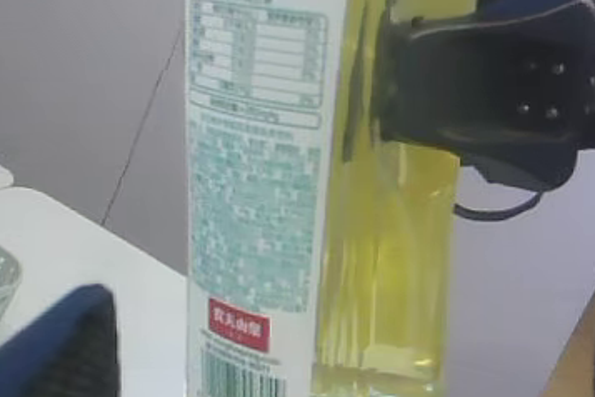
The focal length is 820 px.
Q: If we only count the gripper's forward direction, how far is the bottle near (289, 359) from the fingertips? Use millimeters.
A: 13
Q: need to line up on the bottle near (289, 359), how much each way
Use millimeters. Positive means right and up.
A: -11, -13
